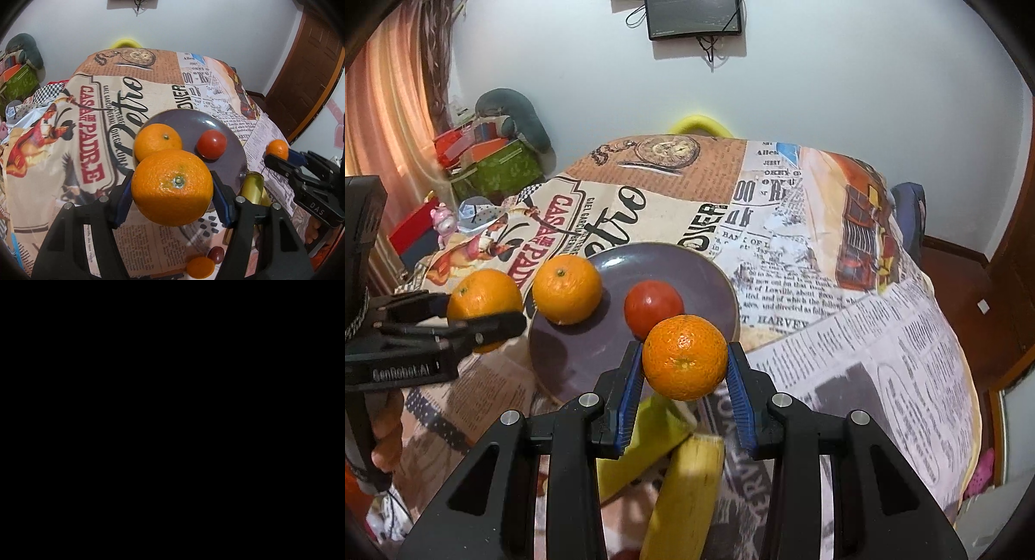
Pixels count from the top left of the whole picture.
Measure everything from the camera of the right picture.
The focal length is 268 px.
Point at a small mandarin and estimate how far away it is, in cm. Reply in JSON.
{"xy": [684, 355], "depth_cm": 9.8}
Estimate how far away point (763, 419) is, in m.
0.07
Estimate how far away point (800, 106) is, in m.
0.90
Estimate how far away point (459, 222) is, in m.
0.52
